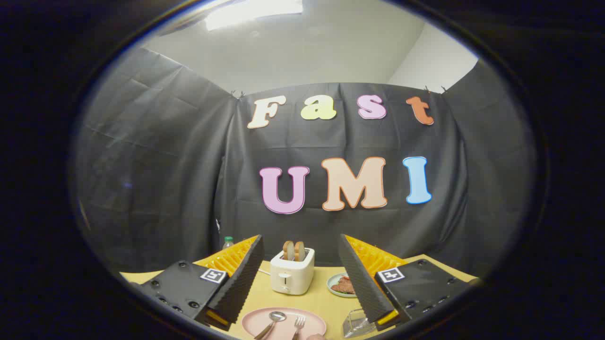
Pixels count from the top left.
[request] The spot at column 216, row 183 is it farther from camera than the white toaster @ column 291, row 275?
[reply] Yes.
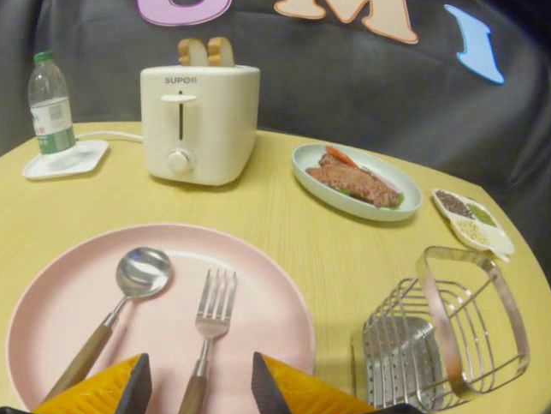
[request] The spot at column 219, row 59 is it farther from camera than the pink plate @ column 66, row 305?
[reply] Yes.
